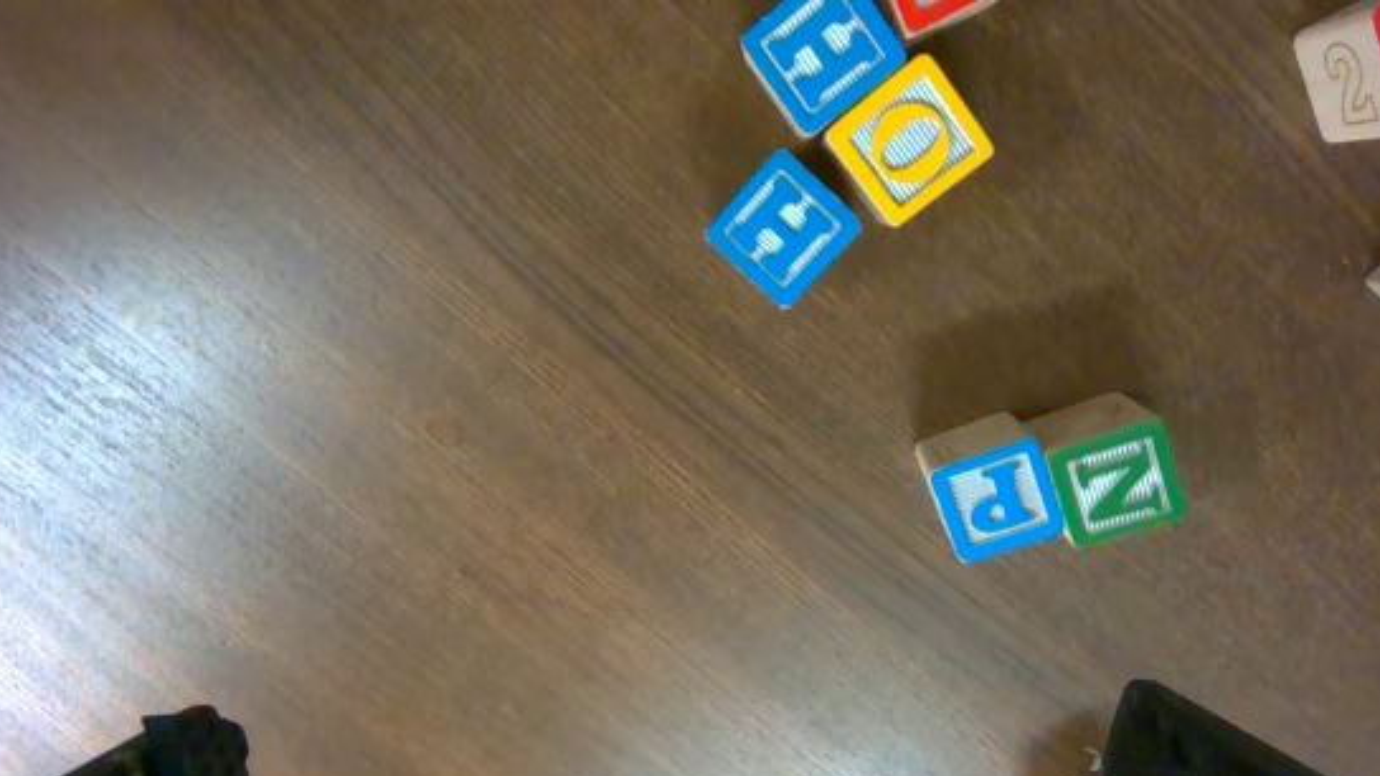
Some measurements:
- To stop the green-faced wooden cube at pixel [1102, 439] from being pushed sideways into the blue-faced wooden letter cube at pixel [787, 226], which side of the green-faced wooden cube at pixel [1102, 439] should a stopper go on, right or left, as the camera sees it? Answer in JSON.
- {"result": "left"}
- A vertical line sweeps across the photo from right to left. Which does it reach last, the blue-faced wooden letter cube at pixel [787, 226] or the green-faced wooden cube at pixel [1102, 439]? Answer in JSON.
- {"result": "the blue-faced wooden letter cube"}
- If the yellow-faced cube at pixel [906, 140] were nudged away from the picture's centre line, which way would it travel, right or left? Answer in JSON.
- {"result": "right"}
- If you swept your eyes up from the bottom edge of the picture, which of the blue-faced wooden letter cube at pixel [787, 226] or the green-faced wooden cube at pixel [1102, 439] would you come to first? Answer in JSON.
- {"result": "the green-faced wooden cube"}
